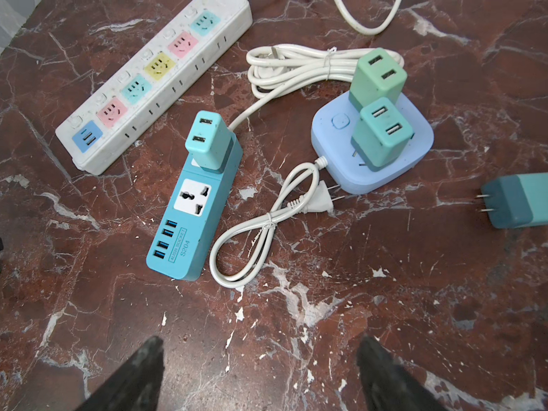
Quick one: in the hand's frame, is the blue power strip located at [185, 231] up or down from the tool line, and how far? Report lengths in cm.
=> 4.0 down
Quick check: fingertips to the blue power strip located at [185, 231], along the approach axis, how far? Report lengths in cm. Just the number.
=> 15.0
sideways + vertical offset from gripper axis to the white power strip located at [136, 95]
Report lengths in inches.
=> 6.0 to the left, 3.0 up
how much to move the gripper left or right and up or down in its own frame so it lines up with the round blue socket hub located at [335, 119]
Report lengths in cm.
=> 8.5 to the right, 5.7 up
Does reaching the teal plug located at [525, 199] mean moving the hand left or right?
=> right
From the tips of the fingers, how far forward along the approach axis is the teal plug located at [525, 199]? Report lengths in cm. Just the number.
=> 12.2
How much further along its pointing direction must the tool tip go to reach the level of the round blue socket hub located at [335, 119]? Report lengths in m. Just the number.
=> 0.202
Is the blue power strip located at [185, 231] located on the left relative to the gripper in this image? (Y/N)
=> Y
